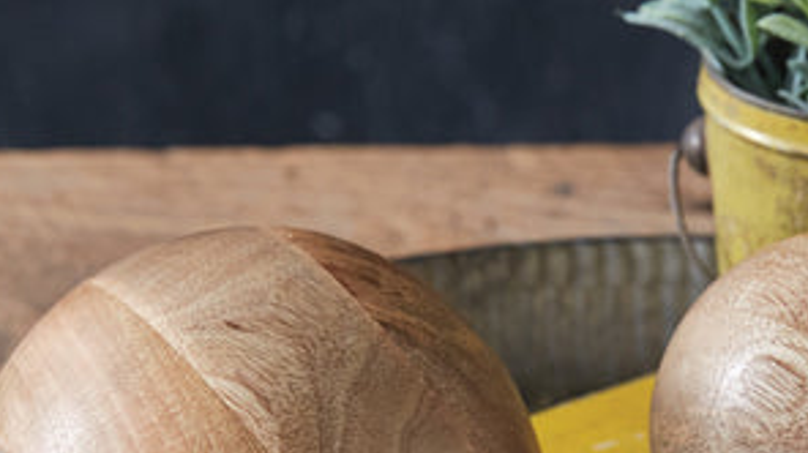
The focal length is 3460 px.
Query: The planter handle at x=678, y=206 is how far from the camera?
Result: 43.7 inches
